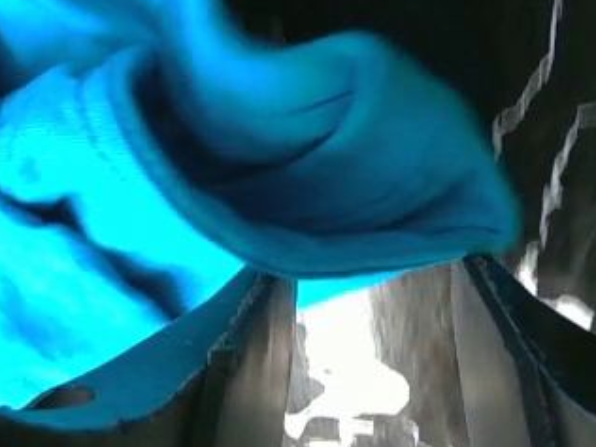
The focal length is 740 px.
Determine whether the surface at (x=300, y=261) is located at a distance greater than 3 inches from the camera.
yes
Can you tell how far the surface at (x=14, y=272) is from the camera (inches)?
around 6.6 inches
So how far is the surface at (x=555, y=368) from the surface at (x=540, y=234) (inches)?
around 2.4 inches
